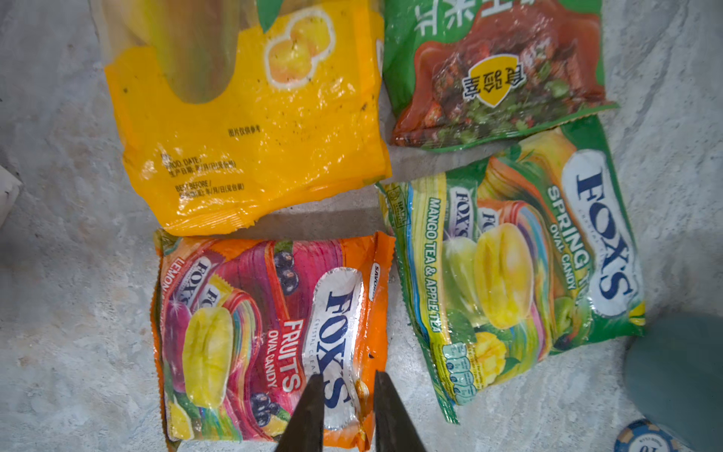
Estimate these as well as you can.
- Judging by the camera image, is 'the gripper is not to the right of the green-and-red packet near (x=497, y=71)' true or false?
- True.
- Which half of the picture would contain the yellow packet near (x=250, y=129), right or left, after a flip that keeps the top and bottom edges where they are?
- Right.
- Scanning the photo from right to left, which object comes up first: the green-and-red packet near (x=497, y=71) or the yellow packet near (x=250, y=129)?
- The green-and-red packet.
